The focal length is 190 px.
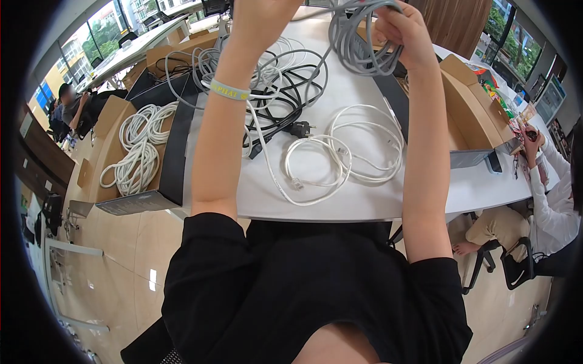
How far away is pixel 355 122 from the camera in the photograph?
37.9 cm

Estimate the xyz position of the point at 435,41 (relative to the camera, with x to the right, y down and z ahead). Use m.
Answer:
(1.224, -1.162, 1.059)

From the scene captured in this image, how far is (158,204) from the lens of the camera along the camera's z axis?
251 millimetres

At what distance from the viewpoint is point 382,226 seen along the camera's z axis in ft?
1.186

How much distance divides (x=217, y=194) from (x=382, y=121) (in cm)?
36.0

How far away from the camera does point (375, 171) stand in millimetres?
327

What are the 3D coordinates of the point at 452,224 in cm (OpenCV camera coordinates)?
(100.3, 37.0, 88.9)

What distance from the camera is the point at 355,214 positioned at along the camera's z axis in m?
0.290

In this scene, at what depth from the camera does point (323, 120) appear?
0.388 m

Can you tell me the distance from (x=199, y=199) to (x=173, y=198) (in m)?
0.094

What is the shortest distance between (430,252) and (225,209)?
29.0 cm

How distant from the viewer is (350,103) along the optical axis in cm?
41.4

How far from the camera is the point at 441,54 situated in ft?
1.385

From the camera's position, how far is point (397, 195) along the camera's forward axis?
30.4 cm

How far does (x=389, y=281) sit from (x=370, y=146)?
0.257 m

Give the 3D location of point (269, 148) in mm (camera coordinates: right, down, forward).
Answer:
(-59, -38, 351)
